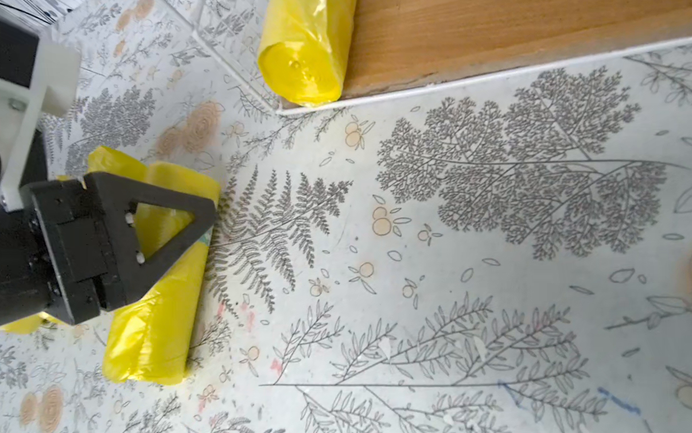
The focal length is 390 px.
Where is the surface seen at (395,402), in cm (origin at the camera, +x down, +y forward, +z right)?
(8.5, 18.5, 2.4)

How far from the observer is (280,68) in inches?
8.84

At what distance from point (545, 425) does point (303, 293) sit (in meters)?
0.134

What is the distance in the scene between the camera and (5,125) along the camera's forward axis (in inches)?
7.72

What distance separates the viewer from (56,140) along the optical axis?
0.462 metres

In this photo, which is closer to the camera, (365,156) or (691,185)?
(691,185)

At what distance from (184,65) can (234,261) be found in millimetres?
208

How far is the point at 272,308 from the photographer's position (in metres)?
0.236

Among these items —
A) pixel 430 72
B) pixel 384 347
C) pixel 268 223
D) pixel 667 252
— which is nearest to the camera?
pixel 667 252

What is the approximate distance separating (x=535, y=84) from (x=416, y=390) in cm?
15.2

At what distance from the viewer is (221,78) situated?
33.2cm

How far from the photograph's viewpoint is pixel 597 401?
0.495ft

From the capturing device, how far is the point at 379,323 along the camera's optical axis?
20.1 centimetres

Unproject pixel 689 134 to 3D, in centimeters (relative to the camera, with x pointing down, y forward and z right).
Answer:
(-3.0, 16.5, 13.7)

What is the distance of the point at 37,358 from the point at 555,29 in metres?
0.473

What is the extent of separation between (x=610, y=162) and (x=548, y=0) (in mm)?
80

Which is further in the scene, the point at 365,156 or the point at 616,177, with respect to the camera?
the point at 365,156

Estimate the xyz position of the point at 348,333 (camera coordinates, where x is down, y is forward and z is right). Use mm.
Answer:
(60, 207, 1)

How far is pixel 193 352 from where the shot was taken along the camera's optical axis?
256 millimetres

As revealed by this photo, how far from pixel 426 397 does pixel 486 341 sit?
37 mm

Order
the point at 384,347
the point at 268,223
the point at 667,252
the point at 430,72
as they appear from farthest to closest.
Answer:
the point at 268,223 → the point at 430,72 → the point at 384,347 → the point at 667,252

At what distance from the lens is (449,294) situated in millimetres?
189

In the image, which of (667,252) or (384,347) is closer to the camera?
(667,252)
